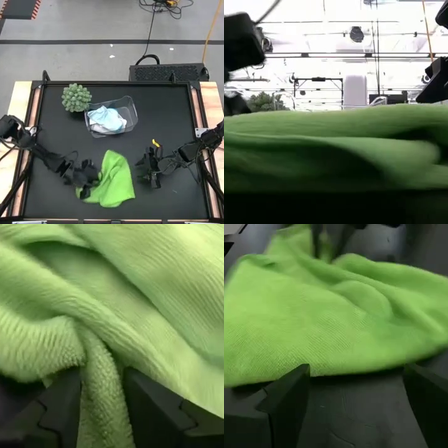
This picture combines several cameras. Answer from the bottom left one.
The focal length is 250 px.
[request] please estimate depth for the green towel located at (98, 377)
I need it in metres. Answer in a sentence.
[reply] The camera is separated from the green towel located at (98, 377) by 0.10 m.
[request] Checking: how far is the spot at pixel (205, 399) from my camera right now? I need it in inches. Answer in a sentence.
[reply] Along the camera's viewing axis, the spot at pixel (205, 399) is 4 in out.
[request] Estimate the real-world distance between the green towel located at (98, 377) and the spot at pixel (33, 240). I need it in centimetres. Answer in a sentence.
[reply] The vector from the green towel located at (98, 377) to the spot at pixel (33, 240) has a length of 7 cm.
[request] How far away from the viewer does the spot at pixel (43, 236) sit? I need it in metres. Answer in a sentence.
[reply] The spot at pixel (43, 236) appears at a camera distance of 0.11 m.
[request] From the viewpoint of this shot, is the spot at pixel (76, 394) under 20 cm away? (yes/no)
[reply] Yes
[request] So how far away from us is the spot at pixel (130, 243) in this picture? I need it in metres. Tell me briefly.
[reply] The depth of the spot at pixel (130, 243) is 0.12 m.
